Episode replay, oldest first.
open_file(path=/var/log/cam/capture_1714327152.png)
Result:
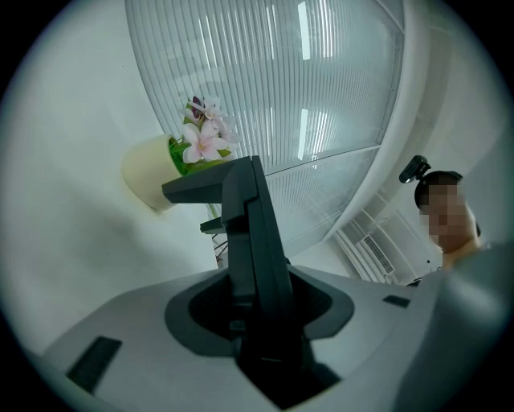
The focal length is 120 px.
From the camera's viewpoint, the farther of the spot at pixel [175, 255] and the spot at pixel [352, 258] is the spot at pixel [352, 258].
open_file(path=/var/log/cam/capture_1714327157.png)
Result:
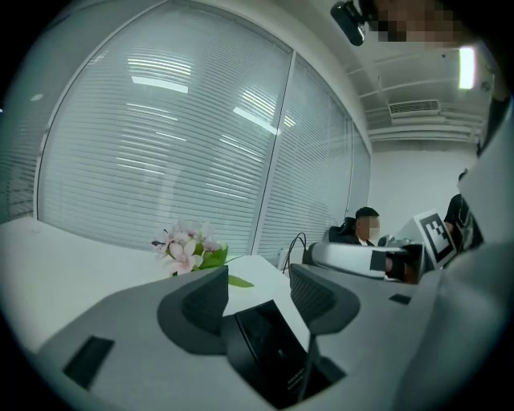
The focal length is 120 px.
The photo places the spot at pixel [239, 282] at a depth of nineteen centimetres.
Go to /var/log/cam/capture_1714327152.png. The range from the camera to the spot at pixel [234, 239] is ten centimetres.
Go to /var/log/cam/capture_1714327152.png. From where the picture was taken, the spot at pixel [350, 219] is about two hundred thirty-nine centimetres away.
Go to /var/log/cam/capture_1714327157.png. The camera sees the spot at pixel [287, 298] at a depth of thirty centimetres.
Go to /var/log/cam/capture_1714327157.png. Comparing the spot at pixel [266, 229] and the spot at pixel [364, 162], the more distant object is the spot at pixel [364, 162].
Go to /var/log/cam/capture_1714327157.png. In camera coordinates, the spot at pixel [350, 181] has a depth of one hundred seventeen centimetres.
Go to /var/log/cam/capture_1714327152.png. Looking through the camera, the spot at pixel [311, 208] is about one hundred ten centimetres away.
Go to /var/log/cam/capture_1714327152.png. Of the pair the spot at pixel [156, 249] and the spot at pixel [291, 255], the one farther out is the spot at pixel [291, 255].
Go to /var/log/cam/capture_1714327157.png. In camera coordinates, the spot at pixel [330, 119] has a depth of eighty-eight centimetres.
